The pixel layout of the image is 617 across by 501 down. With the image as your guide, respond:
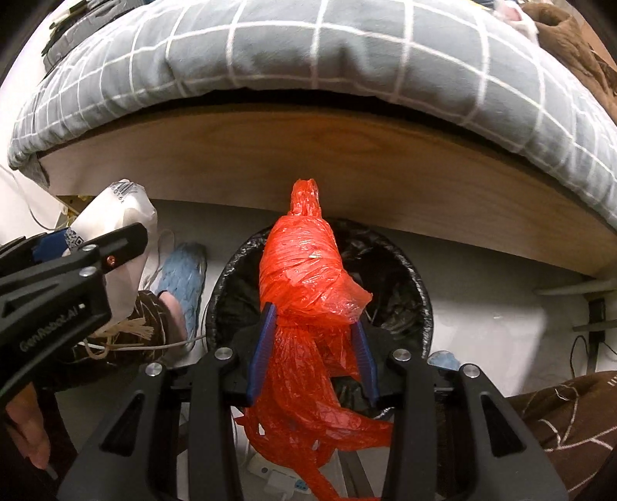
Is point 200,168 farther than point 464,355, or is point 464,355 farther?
point 464,355

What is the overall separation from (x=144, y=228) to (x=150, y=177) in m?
0.221

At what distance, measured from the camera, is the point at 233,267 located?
0.288m

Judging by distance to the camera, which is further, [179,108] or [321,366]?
[179,108]

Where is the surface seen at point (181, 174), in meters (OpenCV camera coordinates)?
(-0.164, -0.095, 0.251)

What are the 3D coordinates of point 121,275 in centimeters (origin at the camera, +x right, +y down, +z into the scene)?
(-10.4, 1.3, 9.7)

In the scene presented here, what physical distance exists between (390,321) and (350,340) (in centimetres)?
28.1

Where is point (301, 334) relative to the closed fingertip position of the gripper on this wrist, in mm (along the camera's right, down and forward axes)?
(-7, 2, -24)

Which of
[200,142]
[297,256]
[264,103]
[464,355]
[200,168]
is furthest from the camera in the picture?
[464,355]

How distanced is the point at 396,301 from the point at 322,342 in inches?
9.87

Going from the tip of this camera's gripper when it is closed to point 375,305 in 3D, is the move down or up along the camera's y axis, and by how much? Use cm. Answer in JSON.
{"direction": "down", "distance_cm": 5.3}

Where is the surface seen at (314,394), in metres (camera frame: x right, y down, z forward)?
(0.000, 0.062, 0.089)

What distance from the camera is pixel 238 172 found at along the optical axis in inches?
9.43

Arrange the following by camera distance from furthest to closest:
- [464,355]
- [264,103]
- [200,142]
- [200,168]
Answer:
[464,355] → [200,168] → [200,142] → [264,103]

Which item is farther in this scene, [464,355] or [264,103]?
[464,355]

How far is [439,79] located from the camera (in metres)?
0.092

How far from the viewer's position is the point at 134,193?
0.105 meters

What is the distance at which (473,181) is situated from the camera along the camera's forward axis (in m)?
0.179

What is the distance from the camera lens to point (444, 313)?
0.514 m

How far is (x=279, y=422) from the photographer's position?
3.41 inches

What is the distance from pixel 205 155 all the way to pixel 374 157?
0.168 m

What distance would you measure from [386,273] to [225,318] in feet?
0.739

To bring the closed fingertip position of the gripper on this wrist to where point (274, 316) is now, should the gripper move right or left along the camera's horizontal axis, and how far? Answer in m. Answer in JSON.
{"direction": "left", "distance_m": 0.019}

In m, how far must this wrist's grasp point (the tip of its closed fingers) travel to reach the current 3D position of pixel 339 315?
0.030

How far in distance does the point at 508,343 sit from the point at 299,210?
71.9cm

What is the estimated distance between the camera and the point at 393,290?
0.323m

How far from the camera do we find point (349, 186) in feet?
0.775
